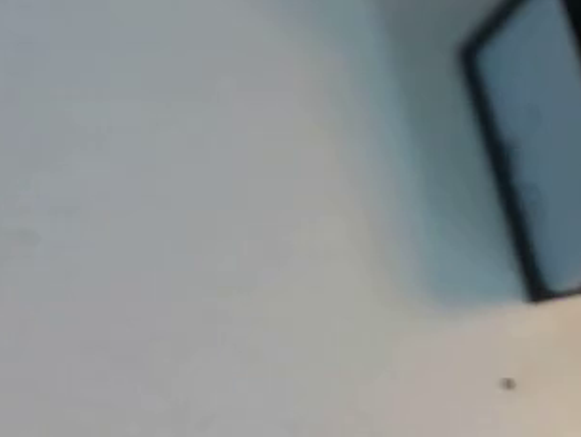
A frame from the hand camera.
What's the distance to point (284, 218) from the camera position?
26.4 centimeters.
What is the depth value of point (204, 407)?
24.5 centimeters.
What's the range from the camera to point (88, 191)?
25.3 centimeters.
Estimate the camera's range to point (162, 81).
26.9 centimeters.
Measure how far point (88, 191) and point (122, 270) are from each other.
1.9 centimeters.
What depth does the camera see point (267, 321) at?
25.5 centimeters.
